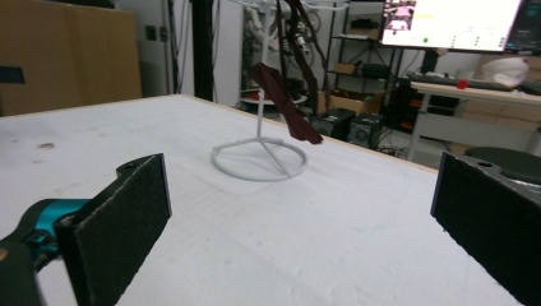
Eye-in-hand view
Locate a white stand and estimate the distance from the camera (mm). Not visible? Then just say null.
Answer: (260, 156), 415 millimeters
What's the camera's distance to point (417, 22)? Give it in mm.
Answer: 1529 millimeters
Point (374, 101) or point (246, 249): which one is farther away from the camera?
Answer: point (374, 101)
